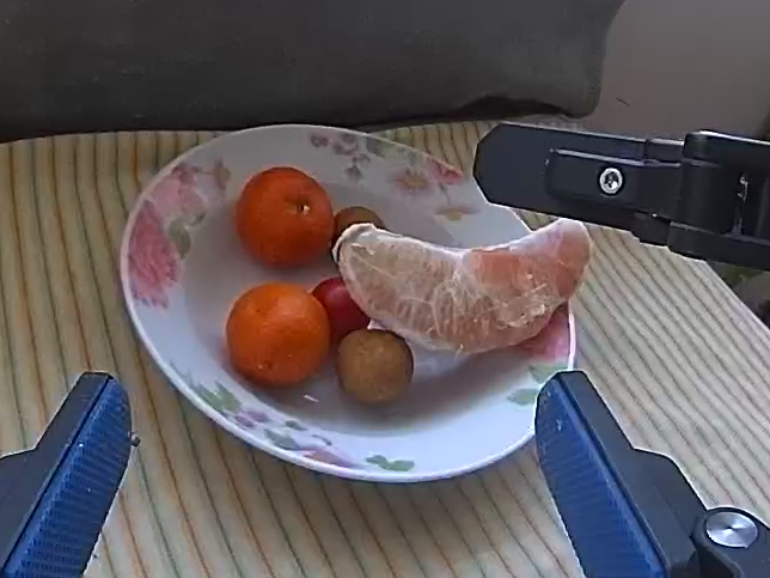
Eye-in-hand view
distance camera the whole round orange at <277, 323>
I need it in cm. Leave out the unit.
24.5
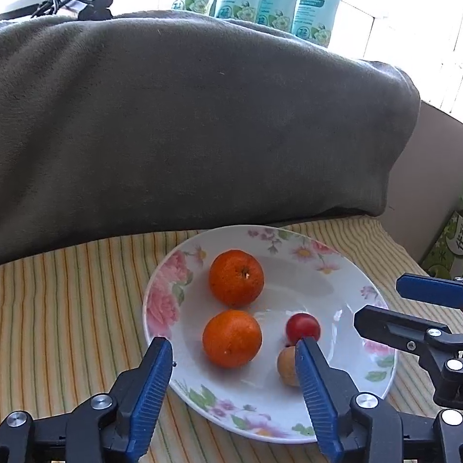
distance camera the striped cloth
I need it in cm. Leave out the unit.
17.4
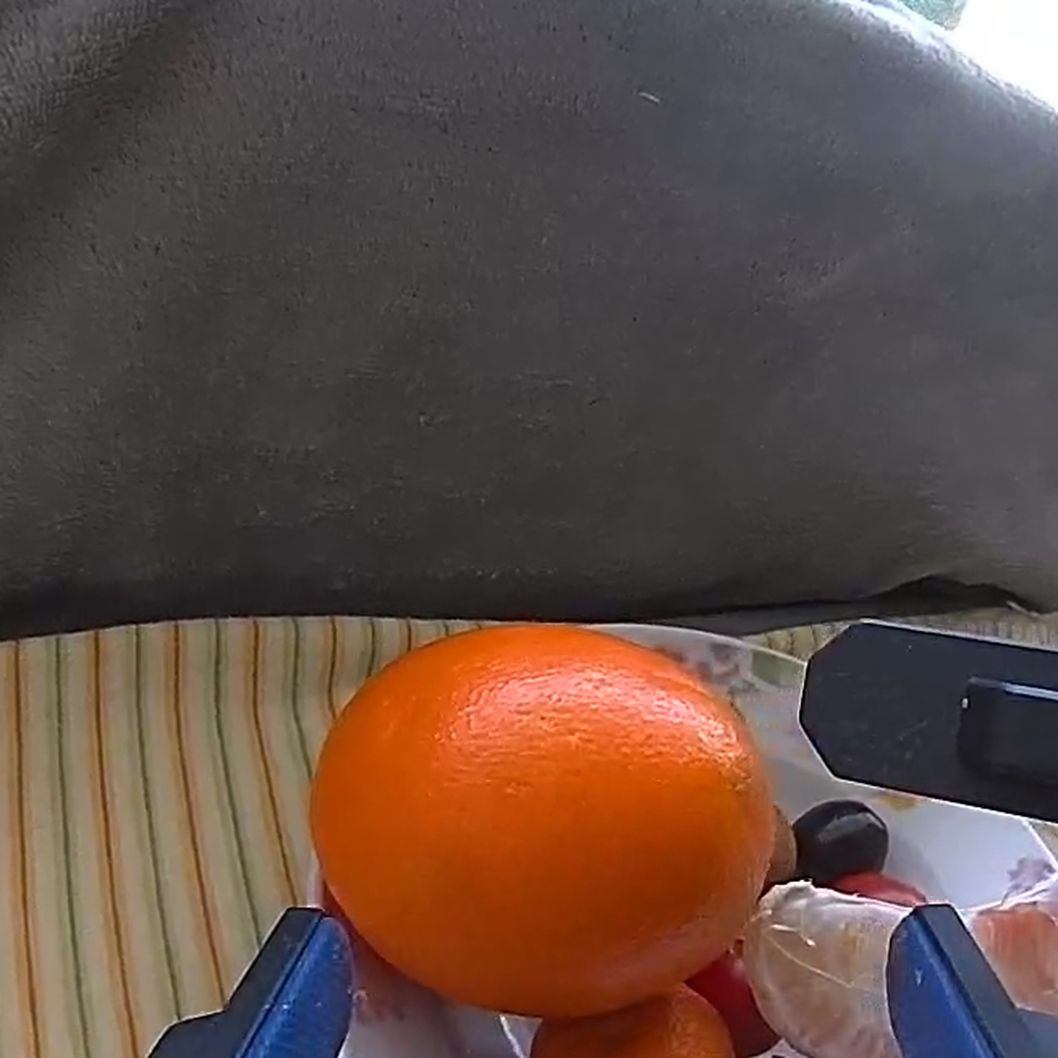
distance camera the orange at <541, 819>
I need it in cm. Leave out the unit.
13.7
